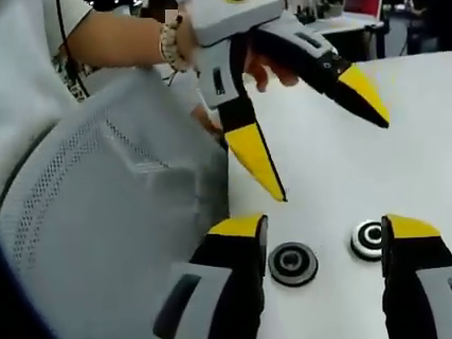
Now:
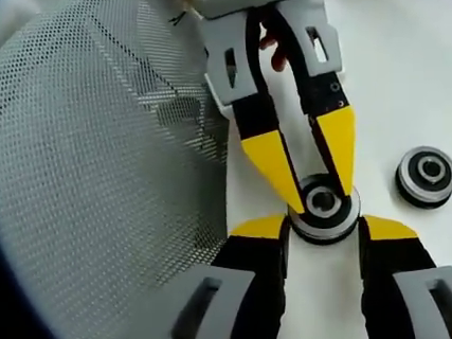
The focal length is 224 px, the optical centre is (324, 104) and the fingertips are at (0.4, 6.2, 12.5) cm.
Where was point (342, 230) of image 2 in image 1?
[305, 277]
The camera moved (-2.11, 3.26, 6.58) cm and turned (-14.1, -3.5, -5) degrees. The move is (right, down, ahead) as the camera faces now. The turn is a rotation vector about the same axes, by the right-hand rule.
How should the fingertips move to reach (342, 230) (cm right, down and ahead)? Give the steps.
In image 1: (305, 277)
Lens distortion: too large to triangulate
Depth ≈ 10.8 cm
Right of the camera ≈ 1.0 cm
Down from the camera ≈ 6.8 cm
From the fingertips = (right, down, depth) − fingertips = (1.0, 6.8, 10.8) − (0.4, 6.2, 12.5) = (0.6, 0.6, -1.7) cm
Between the fingers? yes
